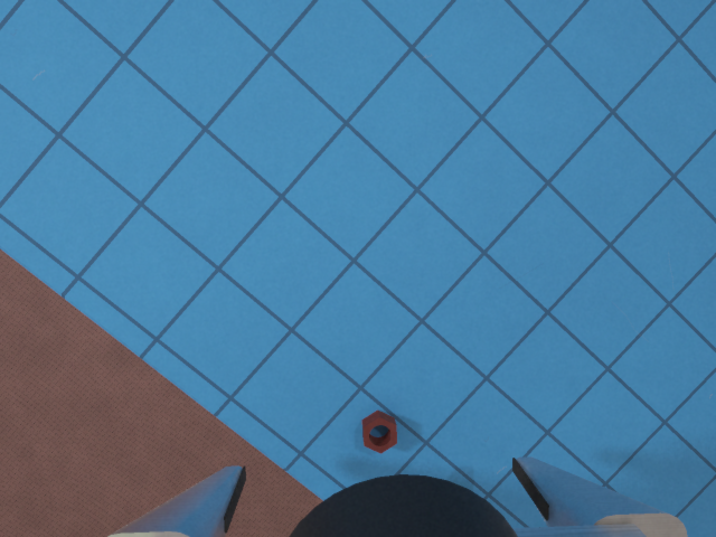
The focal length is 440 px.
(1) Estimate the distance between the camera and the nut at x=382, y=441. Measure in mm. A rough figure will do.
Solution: 171 millimeters.
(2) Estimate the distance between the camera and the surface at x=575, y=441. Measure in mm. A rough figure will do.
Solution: 180 millimeters.
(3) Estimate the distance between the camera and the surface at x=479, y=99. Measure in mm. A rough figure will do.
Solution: 160 millimeters.
